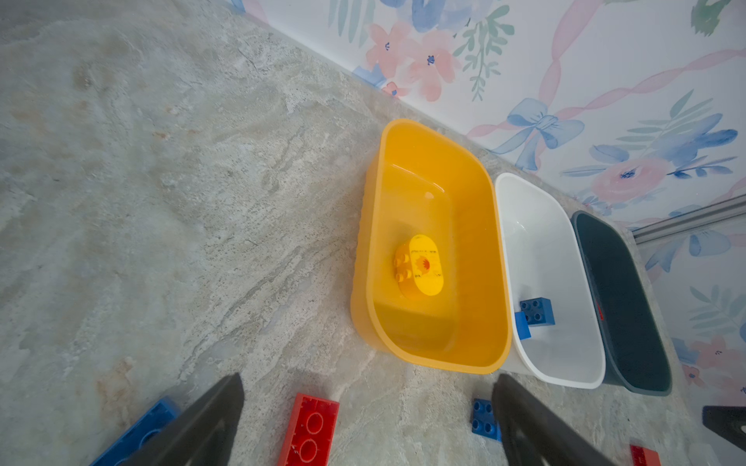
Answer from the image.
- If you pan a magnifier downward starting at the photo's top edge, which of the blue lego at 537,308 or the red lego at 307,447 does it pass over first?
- The blue lego
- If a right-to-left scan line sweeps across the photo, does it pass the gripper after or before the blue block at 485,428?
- After
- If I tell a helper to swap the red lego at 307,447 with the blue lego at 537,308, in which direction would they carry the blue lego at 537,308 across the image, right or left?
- Left
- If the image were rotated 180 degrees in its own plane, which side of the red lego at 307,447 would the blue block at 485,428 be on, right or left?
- Left
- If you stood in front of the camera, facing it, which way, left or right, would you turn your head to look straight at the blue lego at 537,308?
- Left
